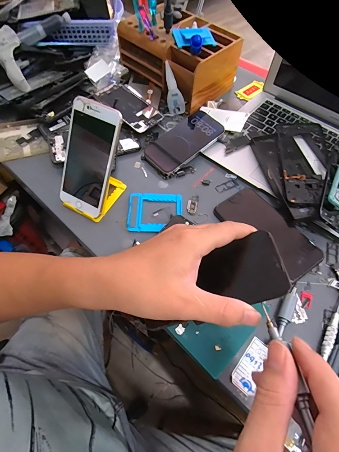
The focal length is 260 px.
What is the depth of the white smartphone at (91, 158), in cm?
36.4
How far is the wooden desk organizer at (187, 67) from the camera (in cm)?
51.8
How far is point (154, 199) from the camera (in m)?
0.399
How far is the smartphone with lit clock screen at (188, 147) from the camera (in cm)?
45.9
